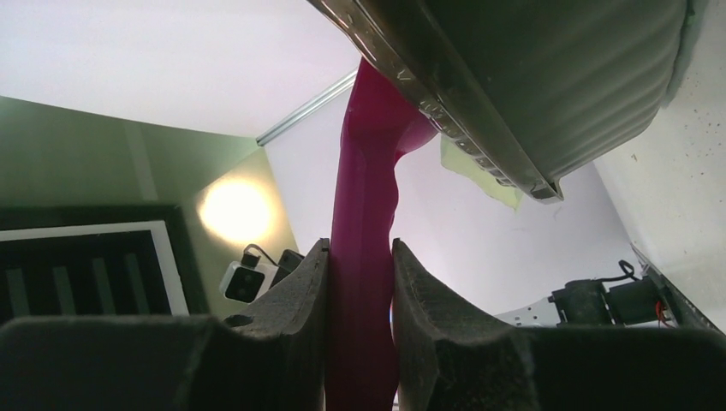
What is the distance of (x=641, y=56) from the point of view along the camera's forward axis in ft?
0.395

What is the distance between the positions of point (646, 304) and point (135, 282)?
160.3 cm

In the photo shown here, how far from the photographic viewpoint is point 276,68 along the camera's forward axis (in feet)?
3.242

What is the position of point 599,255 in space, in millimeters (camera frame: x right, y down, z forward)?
(547, 116, 858)

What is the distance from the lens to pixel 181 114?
3.355 ft

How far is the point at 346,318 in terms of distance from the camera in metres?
0.114

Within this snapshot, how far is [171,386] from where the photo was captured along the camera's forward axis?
0.100ft

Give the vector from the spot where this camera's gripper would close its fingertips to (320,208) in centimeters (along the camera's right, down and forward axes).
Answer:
(-15.1, -0.8, 109.8)

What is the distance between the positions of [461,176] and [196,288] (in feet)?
5.029

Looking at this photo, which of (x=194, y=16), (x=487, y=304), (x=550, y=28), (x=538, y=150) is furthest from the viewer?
(x=487, y=304)

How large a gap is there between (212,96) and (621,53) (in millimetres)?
1041

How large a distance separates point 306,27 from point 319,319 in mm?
919

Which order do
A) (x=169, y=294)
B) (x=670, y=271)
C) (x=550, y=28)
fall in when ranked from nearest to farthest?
(x=550, y=28) → (x=670, y=271) → (x=169, y=294)

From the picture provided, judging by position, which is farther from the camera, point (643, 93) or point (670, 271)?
point (670, 271)

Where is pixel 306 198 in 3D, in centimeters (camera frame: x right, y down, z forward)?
(-20.7, -2.6, 127.7)

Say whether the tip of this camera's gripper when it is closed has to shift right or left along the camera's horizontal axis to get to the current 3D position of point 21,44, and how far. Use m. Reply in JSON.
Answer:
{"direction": "left", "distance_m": 0.610}

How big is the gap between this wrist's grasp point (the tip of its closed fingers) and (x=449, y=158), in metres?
0.217

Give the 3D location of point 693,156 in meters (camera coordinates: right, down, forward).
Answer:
(0.143, -0.022, 0.159)

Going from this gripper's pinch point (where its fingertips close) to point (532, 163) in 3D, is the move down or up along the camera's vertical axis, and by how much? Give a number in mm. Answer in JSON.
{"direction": "up", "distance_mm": 34}

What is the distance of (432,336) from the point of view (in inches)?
2.34

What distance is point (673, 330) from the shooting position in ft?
0.110

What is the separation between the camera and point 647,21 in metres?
0.108

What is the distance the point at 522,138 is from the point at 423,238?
0.957 m

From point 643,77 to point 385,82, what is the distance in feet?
0.303

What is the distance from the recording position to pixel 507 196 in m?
0.343

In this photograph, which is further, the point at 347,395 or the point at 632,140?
the point at 632,140

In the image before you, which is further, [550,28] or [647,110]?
[647,110]
